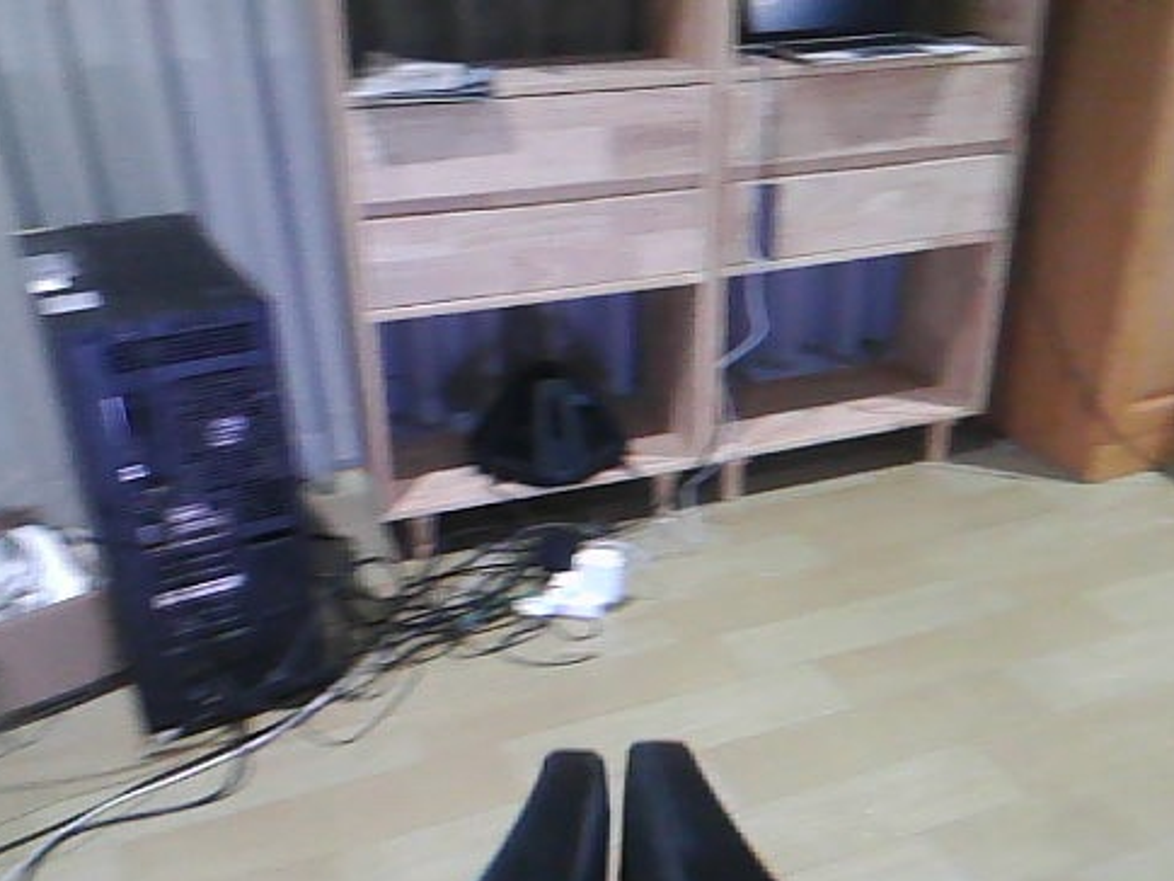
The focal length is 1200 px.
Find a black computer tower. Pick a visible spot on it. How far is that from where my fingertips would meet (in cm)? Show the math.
Where the fingertips would meet: at (620, 828), depth ≈ 12.0 cm
Black computer tower: at (156, 327), depth ≈ 138.6 cm
Forward = object depth − fingertip depth = 138.6 − 12.0 = 126.6 cm
Right of the fingertips ≈ -53.2 cm
Down from the fingertips ≈ -26.3 cm
Total distance = √(forward² + right² + down²) = √(126.6² + (-53.2)² + (-26.3)²) = 139.8 cm
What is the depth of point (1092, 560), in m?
2.02
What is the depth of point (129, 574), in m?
1.51
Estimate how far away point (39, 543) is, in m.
1.74
